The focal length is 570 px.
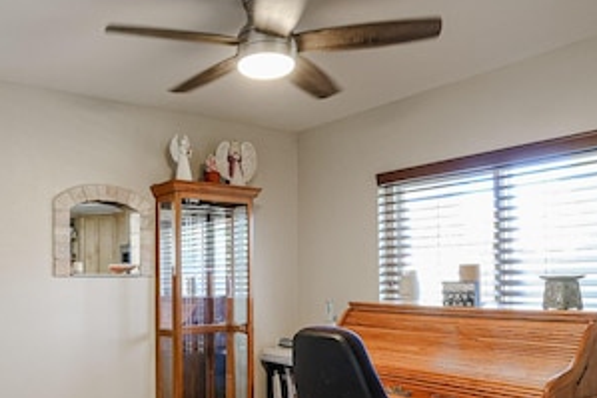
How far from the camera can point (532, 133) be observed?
130 inches

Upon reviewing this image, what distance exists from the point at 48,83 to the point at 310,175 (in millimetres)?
2019

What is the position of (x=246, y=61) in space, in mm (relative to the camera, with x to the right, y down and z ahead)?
(-219, -524, 2315)

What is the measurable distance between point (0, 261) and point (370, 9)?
7.53ft

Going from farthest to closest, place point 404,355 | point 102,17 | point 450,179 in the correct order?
point 450,179 → point 404,355 → point 102,17

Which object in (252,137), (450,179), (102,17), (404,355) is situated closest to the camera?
(102,17)

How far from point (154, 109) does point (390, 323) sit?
202 centimetres

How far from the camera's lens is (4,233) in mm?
3047

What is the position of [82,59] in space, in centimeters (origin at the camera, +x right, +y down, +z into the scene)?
(-112, -72, 293)

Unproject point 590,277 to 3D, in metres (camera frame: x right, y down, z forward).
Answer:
(1.36, 0.40, 3.05)

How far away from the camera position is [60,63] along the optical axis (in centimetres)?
295

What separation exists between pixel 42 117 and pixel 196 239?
1.21 meters

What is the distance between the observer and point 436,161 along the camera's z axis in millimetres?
3669

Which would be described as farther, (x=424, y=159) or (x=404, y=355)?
(x=424, y=159)

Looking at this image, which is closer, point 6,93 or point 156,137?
point 6,93

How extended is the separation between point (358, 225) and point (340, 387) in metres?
1.84

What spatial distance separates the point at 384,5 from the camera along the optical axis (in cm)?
264

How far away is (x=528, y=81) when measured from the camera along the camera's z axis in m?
3.35

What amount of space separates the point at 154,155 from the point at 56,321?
49.9 inches

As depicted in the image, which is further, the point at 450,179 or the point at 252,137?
the point at 252,137

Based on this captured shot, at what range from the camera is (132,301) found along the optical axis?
354 cm

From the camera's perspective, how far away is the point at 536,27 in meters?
2.99

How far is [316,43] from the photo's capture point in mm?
2331
